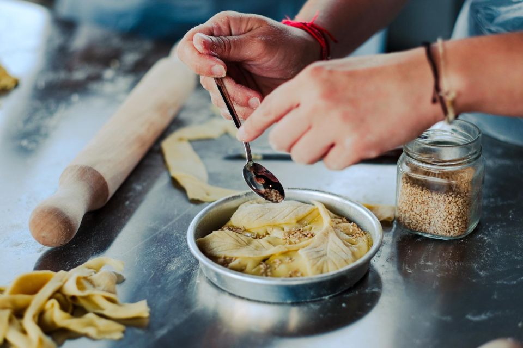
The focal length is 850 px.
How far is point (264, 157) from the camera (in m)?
0.868
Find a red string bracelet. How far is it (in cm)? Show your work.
Pixel: (314, 33)
Edge pixels: (287, 17), (330, 48)
Size in the image = √((330 - 287)² + (48 - 17)²) = 53 px
True size ≈ 5.2 cm
Depth = focal length · true size / size in the image = 850 · 5.2 / 53 = 83.4 cm
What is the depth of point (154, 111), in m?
0.913
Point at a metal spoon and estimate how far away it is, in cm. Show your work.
Pixel: (252, 168)
Edge pixels: (215, 78), (273, 202)
Size in the image = √((273 - 215)² + (202 - 78)²) = 137 px
True size ≈ 11.6 cm
Depth = focal length · true size / size in the image = 850 · 11.6 / 137 = 72.0 cm
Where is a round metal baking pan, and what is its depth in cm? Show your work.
Pixel: (283, 285)
Edge pixels: (192, 252), (379, 246)
Size in the image = √((379 - 192)² + (252 - 246)²) = 187 px
True size ≈ 14.0 cm
Depth = focal length · true size / size in the image = 850 · 14.0 / 187 = 63.6 cm
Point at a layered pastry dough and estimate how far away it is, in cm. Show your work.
Pixel: (285, 240)
Edge pixels: (197, 240), (370, 240)
Size in the image = 370 - 197 = 173 px
True size ≈ 13.5 cm
Depth = focal length · true size / size in the image = 850 · 13.5 / 173 = 66.3 cm
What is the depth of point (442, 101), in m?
0.590
